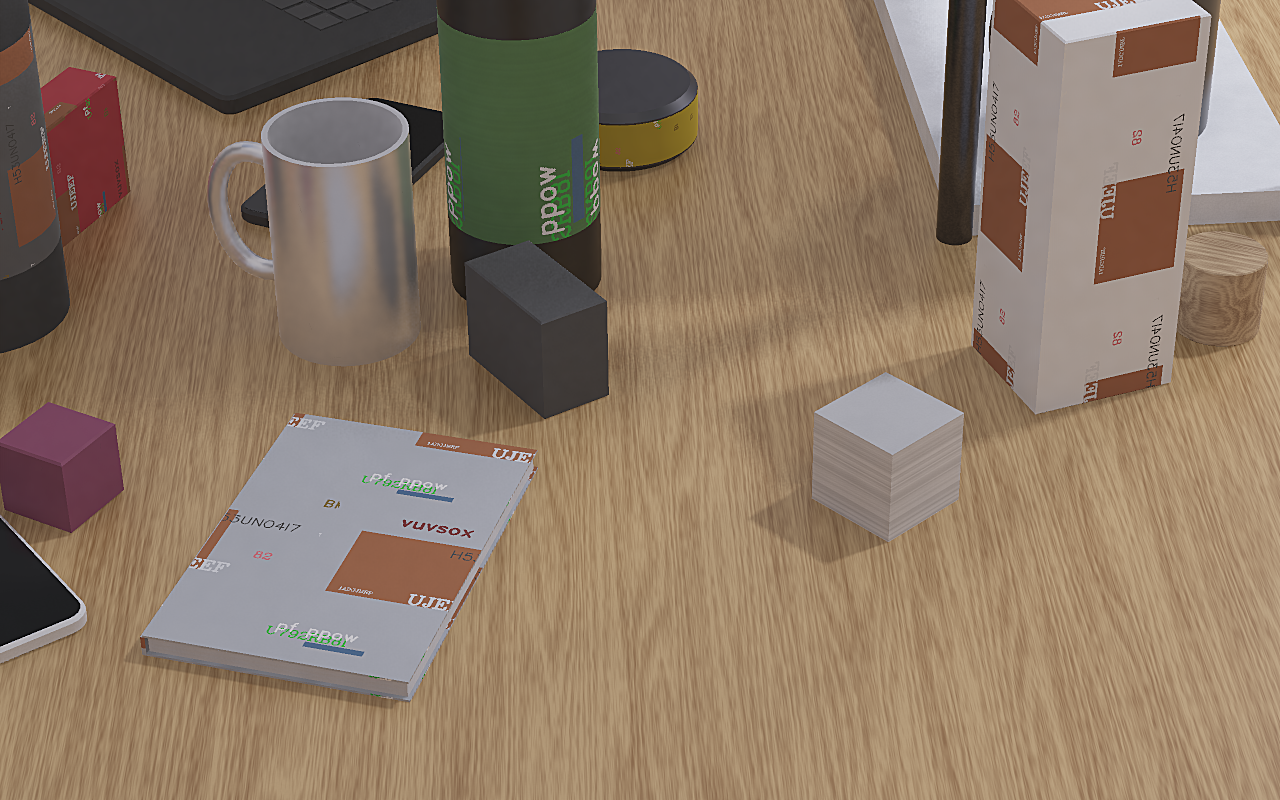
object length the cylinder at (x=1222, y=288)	0.2ft
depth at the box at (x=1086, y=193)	4.2ft
